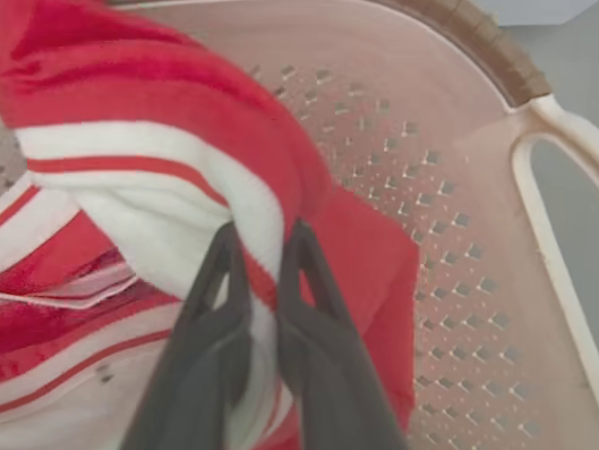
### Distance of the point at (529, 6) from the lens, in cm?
29 cm.

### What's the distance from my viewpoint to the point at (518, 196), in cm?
19 cm.

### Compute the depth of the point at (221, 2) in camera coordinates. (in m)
0.17 m.

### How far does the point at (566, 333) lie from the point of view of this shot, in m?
0.19 m.

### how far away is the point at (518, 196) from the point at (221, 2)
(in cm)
12 cm.

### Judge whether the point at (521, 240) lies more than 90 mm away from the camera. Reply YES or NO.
YES.

